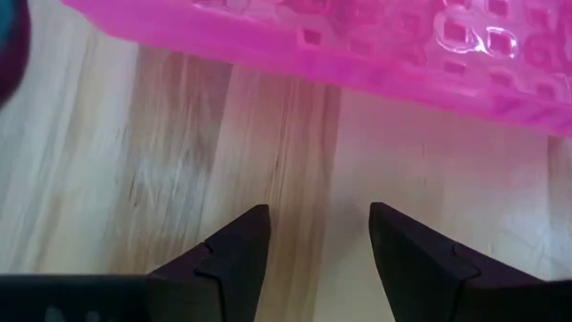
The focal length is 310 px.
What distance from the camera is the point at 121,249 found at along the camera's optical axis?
0.098 m

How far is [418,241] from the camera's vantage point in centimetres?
7.4

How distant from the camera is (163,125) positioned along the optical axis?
10.5cm

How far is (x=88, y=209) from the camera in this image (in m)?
0.099

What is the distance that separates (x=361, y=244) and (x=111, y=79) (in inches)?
4.08

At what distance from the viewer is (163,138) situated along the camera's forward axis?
10.5cm

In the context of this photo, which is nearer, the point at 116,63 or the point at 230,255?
the point at 230,255

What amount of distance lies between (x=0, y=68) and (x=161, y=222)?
0.247 ft

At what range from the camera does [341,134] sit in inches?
4.40

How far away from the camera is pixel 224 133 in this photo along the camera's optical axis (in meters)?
0.107

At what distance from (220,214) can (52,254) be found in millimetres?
53

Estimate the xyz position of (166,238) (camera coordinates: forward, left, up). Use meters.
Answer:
(0.100, 0.039, -0.025)

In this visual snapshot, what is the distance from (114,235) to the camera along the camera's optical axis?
0.324 ft

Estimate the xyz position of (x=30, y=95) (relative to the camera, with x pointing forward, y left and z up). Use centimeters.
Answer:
(10.3, 8.4, 2.2)

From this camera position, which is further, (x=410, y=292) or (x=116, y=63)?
(x=116, y=63)

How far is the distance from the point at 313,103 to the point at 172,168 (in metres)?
0.054

